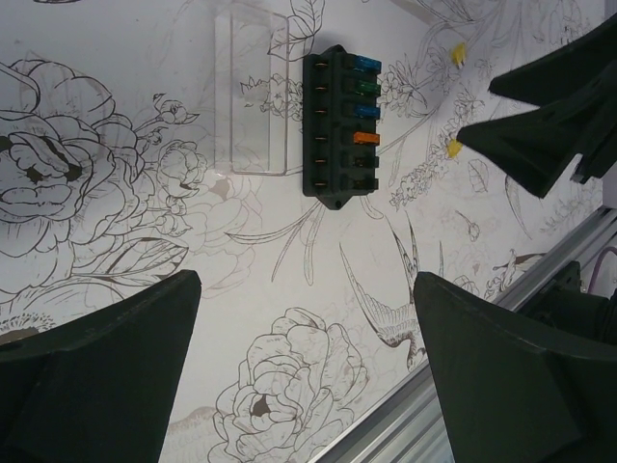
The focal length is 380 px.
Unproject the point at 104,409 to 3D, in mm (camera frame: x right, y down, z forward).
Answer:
(-45, 39, 83)

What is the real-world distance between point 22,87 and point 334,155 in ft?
0.546

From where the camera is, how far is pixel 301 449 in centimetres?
29.0

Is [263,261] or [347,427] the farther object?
[347,427]

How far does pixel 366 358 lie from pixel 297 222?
0.141 metres

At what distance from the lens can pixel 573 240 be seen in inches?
22.55

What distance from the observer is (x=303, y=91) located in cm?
25.5

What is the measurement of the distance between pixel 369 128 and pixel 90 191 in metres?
0.173

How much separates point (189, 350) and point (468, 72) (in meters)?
0.350

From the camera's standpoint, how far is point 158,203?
0.682ft

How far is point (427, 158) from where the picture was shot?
343mm

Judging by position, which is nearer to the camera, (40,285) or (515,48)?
(40,285)

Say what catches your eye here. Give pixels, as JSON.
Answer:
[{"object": "clear cover", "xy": [253, 92]}]

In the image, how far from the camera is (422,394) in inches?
14.98

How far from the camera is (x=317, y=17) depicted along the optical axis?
0.839ft

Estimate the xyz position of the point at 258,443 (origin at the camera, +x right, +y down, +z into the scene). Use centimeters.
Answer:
(-3.6, 14.9, 26.6)

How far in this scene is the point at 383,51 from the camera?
0.971 feet

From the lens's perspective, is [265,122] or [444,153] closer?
[265,122]
